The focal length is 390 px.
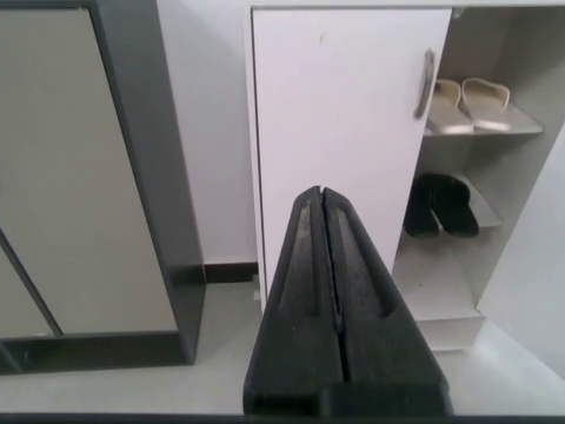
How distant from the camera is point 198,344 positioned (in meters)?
0.951

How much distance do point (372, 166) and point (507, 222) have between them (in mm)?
344

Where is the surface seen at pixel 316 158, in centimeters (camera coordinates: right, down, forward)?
(4.9, -7.8, 57.3)

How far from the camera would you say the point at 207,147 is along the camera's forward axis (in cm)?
85.7

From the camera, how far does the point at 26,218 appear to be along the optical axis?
0.626 metres

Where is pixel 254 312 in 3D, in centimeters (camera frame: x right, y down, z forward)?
(-7.2, 26.1, 101.8)

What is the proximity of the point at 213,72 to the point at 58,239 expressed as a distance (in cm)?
40.9

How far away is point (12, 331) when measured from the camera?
2.625 ft

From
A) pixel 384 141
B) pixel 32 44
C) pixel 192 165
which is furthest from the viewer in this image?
pixel 192 165

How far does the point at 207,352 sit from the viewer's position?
3.066 feet

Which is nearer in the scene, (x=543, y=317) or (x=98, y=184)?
(x=98, y=184)

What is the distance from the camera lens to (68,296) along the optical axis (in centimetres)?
74.2

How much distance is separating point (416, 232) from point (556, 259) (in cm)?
23.2

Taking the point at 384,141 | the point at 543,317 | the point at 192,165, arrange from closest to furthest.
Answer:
the point at 384,141 < the point at 543,317 < the point at 192,165

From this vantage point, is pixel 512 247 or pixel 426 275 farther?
pixel 426 275

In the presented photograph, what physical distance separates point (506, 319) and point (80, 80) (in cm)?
85.7

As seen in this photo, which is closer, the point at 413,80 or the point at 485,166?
the point at 413,80

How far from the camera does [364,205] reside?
2.073 ft

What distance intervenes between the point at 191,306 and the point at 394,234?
1.610 feet

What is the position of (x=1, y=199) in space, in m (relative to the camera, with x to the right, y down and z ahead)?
(-0.425, -0.019, 0.603)

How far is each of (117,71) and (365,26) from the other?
310 mm

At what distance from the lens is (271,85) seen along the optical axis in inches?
19.80

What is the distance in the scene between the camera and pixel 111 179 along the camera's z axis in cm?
58.3
